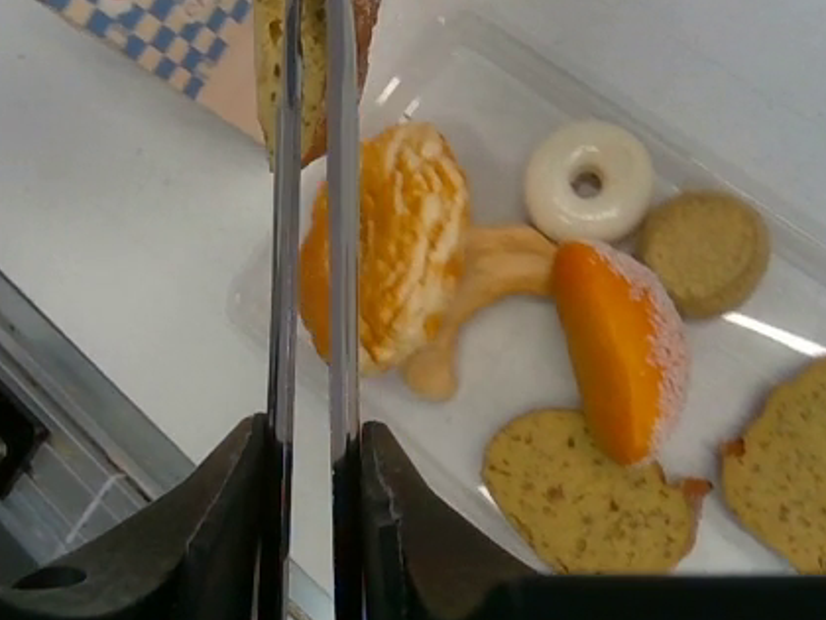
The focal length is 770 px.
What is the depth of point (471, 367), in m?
0.460
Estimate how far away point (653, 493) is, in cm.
40.0
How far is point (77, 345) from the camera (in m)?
0.554
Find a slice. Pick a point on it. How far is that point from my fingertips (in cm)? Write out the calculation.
Where the fingertips would meet: pixel (315, 436), depth ≈ 14.9 cm
Slice: pixel (594, 516), depth ≈ 40.8 cm
Forward = object depth − fingertip depth = 40.8 − 14.9 = 25.9 cm
Right of the fingertips ≈ 13.7 cm
Down from the fingertips ≈ 7.2 cm
Total distance = √(forward² + right² + down²) = √(25.9² + 13.7² + 7.2²) = 30.2 cm
